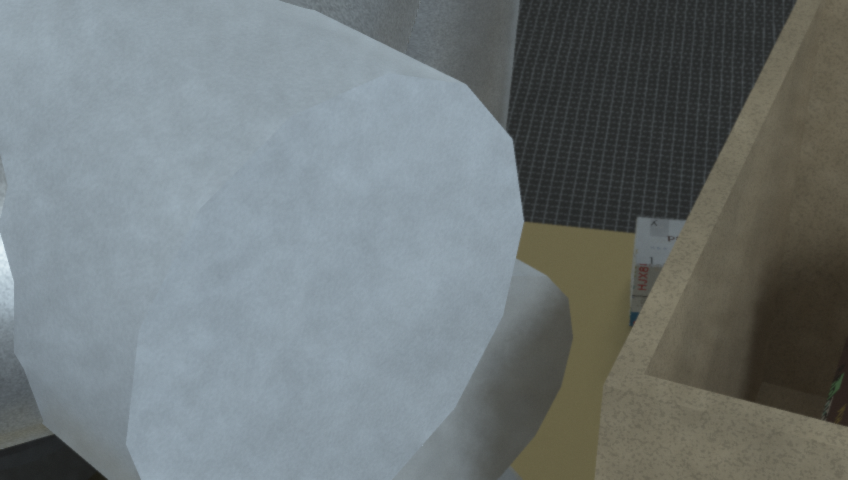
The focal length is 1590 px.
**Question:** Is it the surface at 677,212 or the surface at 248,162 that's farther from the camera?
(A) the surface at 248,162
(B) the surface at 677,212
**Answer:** B

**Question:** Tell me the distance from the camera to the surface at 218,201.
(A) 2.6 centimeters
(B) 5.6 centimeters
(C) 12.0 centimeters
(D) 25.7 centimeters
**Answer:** D

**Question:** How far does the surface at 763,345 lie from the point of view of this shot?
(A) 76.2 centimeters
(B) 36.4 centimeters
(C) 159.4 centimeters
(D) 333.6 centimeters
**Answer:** A

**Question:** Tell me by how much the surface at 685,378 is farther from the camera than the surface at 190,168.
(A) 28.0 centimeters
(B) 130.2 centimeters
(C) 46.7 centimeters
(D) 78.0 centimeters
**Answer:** A

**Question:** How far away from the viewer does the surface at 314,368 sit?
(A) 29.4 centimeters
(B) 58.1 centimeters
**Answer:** A

